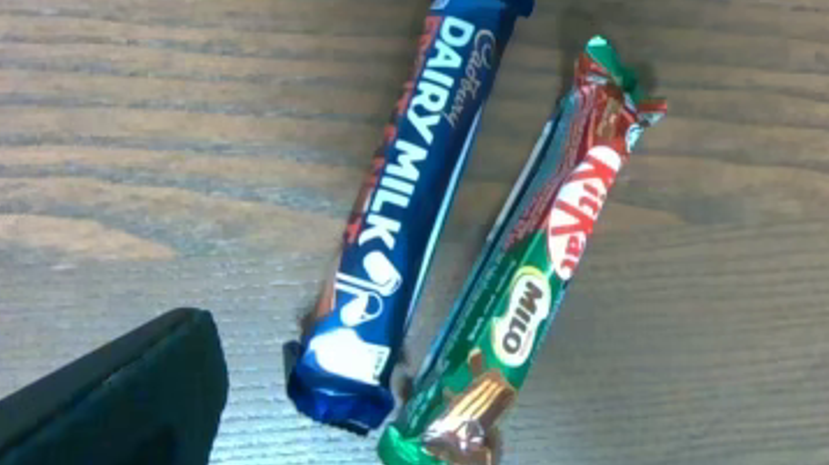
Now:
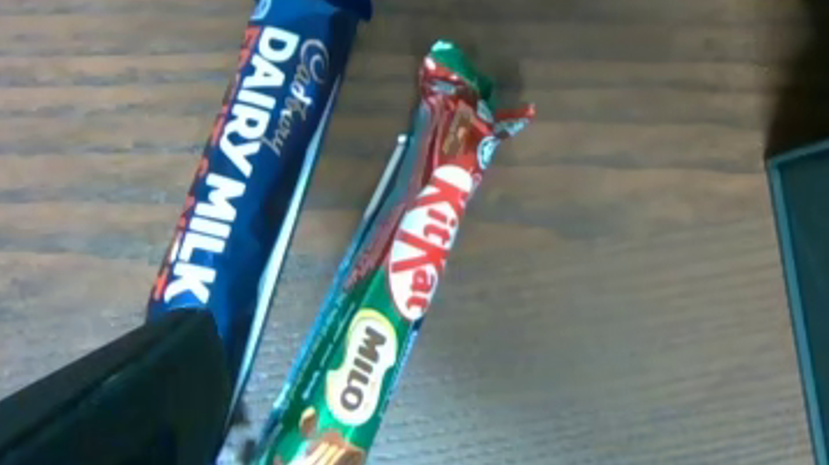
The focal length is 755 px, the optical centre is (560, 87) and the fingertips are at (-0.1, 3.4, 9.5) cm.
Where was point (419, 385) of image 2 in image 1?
[554, 342]
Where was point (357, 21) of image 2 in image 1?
[516, 17]
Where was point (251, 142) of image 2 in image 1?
[433, 114]
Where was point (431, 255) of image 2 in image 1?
[583, 224]
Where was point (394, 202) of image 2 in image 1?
[545, 177]
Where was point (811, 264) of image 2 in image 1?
out of view
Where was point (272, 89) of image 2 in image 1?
[451, 69]
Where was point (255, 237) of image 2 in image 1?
[431, 197]
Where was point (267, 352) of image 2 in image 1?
[426, 302]
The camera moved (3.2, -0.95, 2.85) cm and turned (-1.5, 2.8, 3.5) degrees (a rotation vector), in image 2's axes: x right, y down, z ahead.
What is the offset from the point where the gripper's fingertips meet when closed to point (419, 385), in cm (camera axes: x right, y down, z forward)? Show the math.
In image 1: (554, 342)
Lens distortion: small
With the camera's turn undone = (554, 342) rotated by (1.5, -2.8, -3.5) degrees = (532, 321)
Shift in x = 532 - 419 = 113 px
Pixels from centre = 532 - 560 = -28 px
Depth = (focal length * move right - pixels from centre * move ahead) / shift = (755 * 3.2 - (-28) * 2.85) / 113 = (2416 - (-79.8)) / 113 = 2495.8 / 113 = 22.1 cm
Right of the camera = (x - centre x) * depth / focal length = (419 - 560) * 22.1 / 755 = -4.1 cm
Down from the camera = (y - centre y) * depth / focal length = (385 - 87) * 22.1 / 755 = 8.7 cm
From the fingertips = (right, down, depth) - fingertips = (-4.1, 8.7, 22.1) - (-0.1, 3.4, 9.5) = (-4.0, 5.3, 12.6) cm
Between the fingers? no
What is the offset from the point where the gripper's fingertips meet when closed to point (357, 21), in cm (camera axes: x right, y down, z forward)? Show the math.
In image 1: (516, 17)
Lens distortion: small
With the camera's turn undone = (516, 17) rotated by (1.5, -2.8, -3.5) degrees = (474, 1)
Shift in x = 474 - 357 = 117 px
Pixels from centre = 474 - 560 = -86 px
Depth = (focal length * move right - pixels from centre * move ahead) / shift = (755 * 3.2 - (-86) * 2.85) / 117 = (2416 - (-245.1)) / 117 = 2661.1 / 117 = 22.7 cm
Right of the camera = (x - centre x) * depth / focal length = (357 - 560) * 22.7 / 755 = -6.1 cm
Down from the camera = (y - centre y) * depth / focal length = (21 - 87) * 22.7 / 755 = -2.0 cm
From the fingertips = (right, down, depth) - fingertips = (-6.1, -2.0, 22.7) - (-0.1, 3.4, 9.5) = (-6.0, -5.4, 13.2) cm
Between the fingers? no
